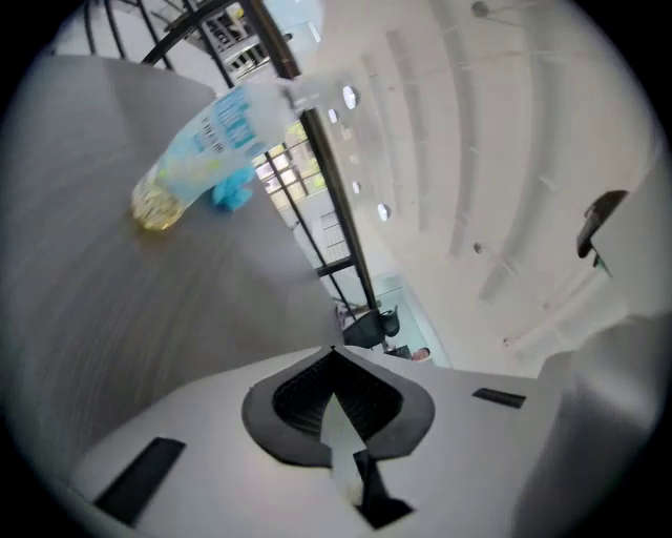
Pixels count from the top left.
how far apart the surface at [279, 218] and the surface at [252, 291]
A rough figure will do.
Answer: Approximately 0.35 m.
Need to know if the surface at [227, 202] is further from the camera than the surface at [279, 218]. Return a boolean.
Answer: false
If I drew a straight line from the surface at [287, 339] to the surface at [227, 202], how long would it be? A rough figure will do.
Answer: Around 0.30 m.
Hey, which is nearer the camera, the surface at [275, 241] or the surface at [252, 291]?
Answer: The surface at [252, 291], it seems.
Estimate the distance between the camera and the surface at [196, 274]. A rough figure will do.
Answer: About 0.17 m.
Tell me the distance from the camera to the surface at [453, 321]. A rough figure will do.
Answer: Depth: 3.20 m.
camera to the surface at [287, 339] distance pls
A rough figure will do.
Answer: Its depth is about 0.32 m.
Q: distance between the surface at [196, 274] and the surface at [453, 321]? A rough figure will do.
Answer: I get 4.46 m.
